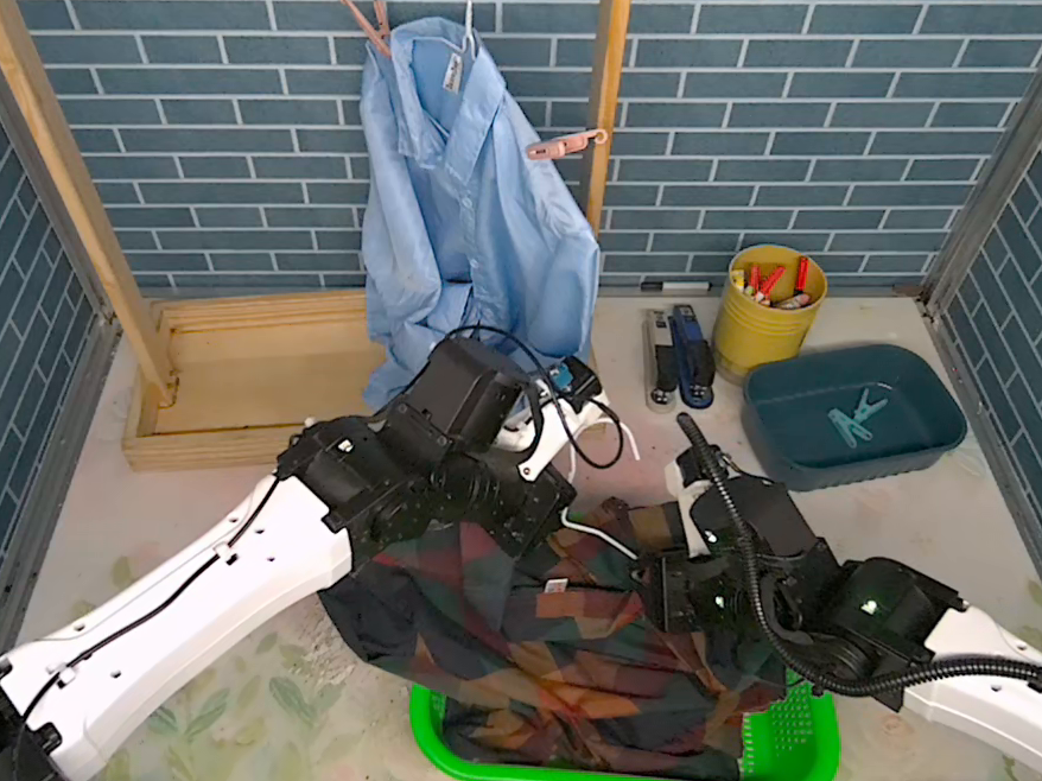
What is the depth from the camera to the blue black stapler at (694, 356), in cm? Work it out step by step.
Real span ≈ 14.6 cm
Edges: (684, 304), (703, 408)
Span in the image = √((703 − 684)² + (408 − 304)²) = 106 px
Focal length ≈ 870 px
Distance = focal length × real span / span in the image = 870 × 14.6 / 106 = 119.8 cm
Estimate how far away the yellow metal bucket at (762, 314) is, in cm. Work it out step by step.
Real span ≈ 18.2 cm
Edges: (734, 382), (791, 245)
Span in the image = √((791 − 734)² + (382 − 245)²) = 148 px
Distance = focal length × real span / span in the image = 870 × 18.2 / 148 = 107.0 cm
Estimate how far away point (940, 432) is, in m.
1.06
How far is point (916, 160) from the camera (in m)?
1.11
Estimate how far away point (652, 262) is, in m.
1.24
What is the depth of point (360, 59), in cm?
95.4
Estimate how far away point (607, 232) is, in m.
1.19
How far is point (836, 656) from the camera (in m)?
0.54
